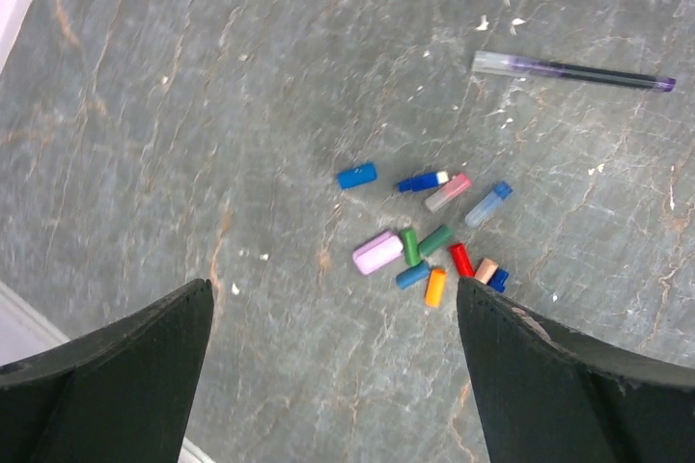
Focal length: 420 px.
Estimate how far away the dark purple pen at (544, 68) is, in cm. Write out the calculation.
Real size ≈ 14.2 cm
Edge pixels: (472, 61), (676, 82)
Size in pixels = sqrt((676 - 472)^2 + (82 - 61)^2) = 205 px
Depth = focal length * real size / size in pixels = 420 * 14.2 / 205 = 29.1 cm
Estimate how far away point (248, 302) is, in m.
0.407
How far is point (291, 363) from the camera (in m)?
0.411
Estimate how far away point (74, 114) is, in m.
0.404
